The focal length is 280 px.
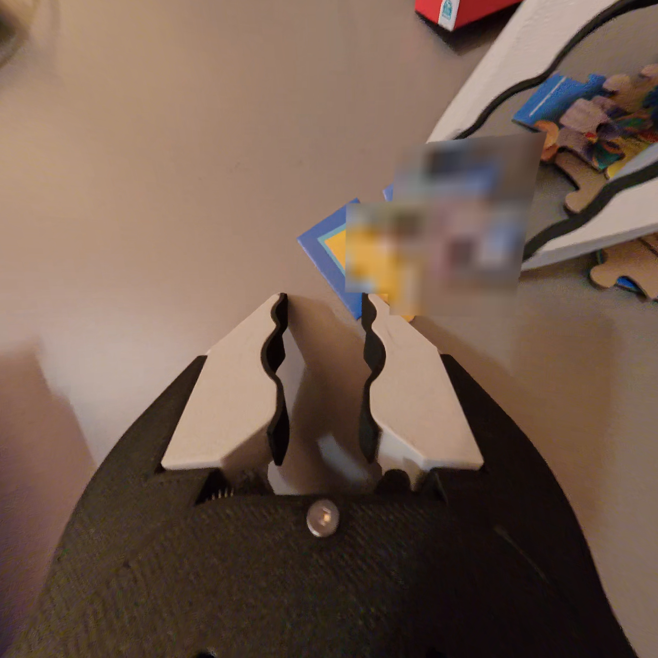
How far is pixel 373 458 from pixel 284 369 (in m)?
0.08

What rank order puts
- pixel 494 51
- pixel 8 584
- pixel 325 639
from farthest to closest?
pixel 8 584 > pixel 494 51 > pixel 325 639

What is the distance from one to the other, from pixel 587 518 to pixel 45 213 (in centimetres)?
33.4

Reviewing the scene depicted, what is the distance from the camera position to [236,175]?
0.16m

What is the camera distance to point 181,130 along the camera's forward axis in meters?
0.16

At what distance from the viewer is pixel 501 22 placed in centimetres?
17.4

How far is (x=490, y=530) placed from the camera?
49 mm

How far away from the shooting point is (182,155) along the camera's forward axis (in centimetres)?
16.1

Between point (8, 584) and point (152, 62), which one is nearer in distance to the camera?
point (8, 584)

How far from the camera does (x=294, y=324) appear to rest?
0.15 m

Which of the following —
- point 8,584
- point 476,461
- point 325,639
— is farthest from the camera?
point 8,584

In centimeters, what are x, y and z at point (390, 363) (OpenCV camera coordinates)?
(2.0, 1.1, 9.2)

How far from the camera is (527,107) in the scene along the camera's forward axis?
0.547ft

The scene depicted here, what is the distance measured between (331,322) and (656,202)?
0.428ft

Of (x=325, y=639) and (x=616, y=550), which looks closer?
(x=325, y=639)

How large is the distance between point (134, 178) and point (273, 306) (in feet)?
0.40

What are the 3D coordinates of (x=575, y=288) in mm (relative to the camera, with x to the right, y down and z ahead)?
(139, -23, 157)

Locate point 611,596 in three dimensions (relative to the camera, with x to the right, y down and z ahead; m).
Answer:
(0.141, 0.135, 0.140)

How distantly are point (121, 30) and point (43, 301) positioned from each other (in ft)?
0.56

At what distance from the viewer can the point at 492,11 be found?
158mm

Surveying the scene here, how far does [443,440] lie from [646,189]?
112 mm

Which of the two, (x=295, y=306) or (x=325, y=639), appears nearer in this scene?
(x=325, y=639)

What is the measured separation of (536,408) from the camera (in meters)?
0.15
